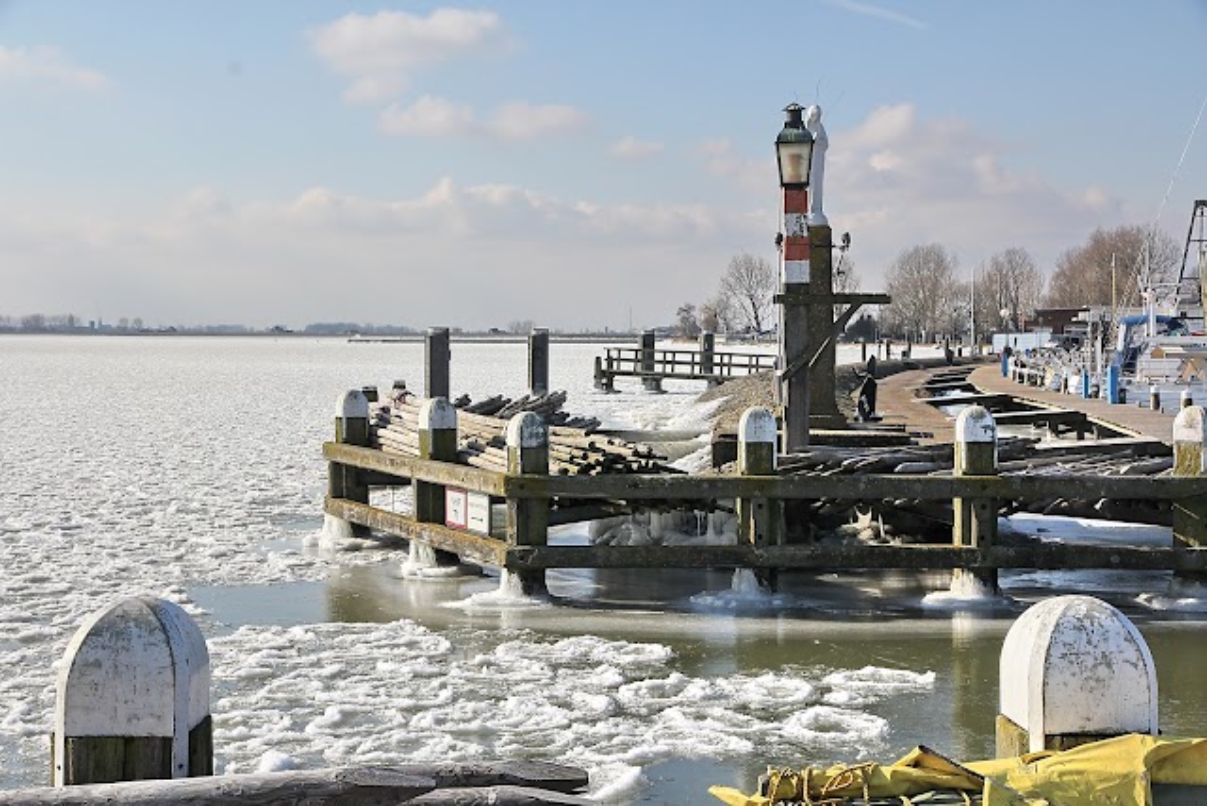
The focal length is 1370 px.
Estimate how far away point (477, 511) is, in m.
11.58
